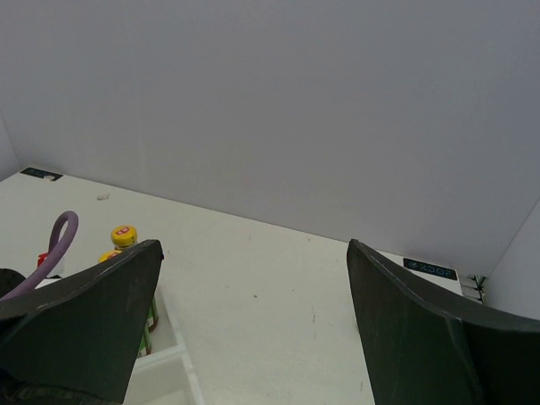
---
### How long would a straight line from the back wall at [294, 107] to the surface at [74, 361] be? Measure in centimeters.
Roughly 62.8 centimetres.

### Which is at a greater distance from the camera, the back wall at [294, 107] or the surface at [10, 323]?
The back wall at [294, 107].

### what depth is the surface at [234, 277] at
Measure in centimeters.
Roughly 67.0 centimetres.

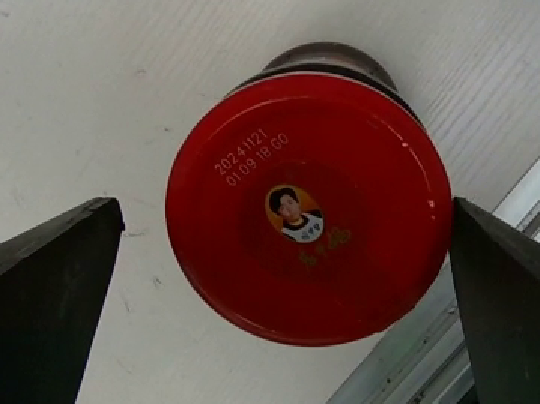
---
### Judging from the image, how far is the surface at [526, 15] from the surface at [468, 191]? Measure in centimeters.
Roughly 8.1 centimetres.

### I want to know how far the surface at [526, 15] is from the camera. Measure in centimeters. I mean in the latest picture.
Roughly 23.7 centimetres.

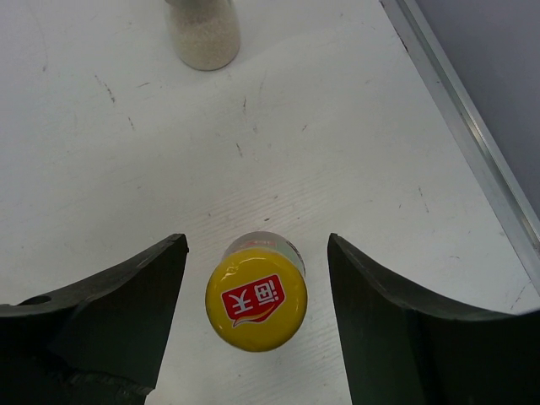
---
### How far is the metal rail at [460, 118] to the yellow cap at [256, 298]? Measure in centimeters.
Roughly 30.6 centimetres.

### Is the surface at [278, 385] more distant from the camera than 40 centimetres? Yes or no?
No.

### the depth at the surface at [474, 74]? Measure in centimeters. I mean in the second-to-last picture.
Roughly 24.7 centimetres.

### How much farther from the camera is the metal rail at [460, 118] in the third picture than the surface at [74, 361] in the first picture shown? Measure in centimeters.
23.2 centimetres.

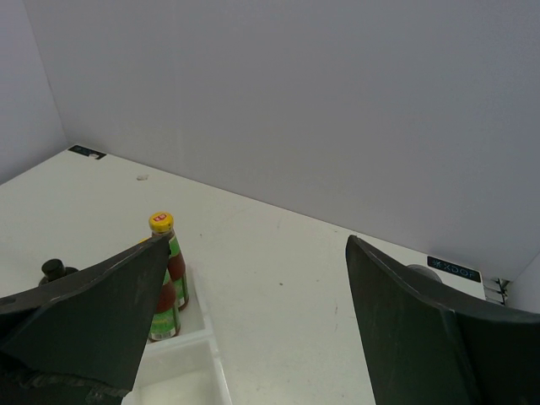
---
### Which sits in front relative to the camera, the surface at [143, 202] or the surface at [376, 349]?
The surface at [376, 349].

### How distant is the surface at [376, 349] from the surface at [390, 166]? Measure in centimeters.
Roughly 60.0 centimetres.

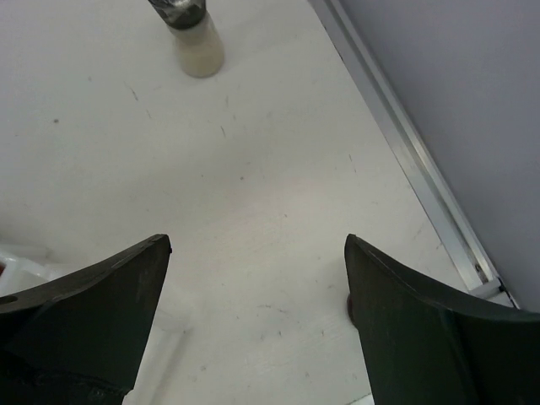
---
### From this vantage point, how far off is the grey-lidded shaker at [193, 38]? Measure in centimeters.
Roughly 37.7 centimetres.

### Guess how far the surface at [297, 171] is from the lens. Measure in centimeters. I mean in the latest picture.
Roughly 42.5 centimetres.

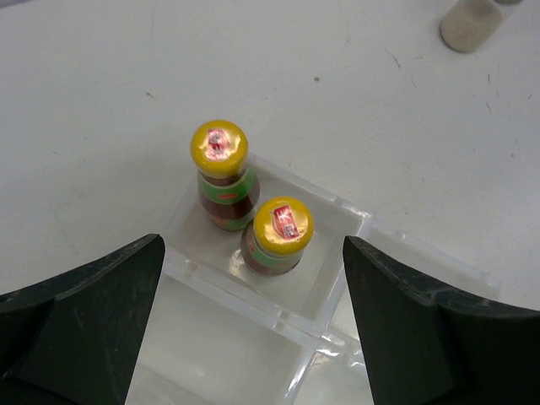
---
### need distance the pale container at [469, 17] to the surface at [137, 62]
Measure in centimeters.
Roughly 40.7 centimetres.

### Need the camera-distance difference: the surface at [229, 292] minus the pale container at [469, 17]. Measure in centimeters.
Roughly -11.7 centimetres.

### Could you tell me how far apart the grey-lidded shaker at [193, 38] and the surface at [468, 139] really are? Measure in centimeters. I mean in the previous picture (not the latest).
Roughly 34.2 centimetres.

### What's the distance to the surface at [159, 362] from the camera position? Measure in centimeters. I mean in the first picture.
Roughly 43.6 centimetres.

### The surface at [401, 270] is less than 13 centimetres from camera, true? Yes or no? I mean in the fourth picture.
Yes.

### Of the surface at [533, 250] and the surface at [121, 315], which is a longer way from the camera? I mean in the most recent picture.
The surface at [533, 250].

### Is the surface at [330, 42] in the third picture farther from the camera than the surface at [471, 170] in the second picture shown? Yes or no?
Yes.

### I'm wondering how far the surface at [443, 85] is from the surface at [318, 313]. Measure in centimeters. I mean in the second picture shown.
Roughly 15.0 centimetres.

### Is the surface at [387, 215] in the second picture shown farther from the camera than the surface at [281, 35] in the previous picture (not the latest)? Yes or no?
No.

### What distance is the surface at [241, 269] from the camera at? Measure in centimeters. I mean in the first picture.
Roughly 68.9 centimetres.

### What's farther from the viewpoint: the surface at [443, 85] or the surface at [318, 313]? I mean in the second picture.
The surface at [443, 85].

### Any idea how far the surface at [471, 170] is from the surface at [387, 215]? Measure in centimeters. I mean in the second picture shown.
Roughly 14.7 centimetres.

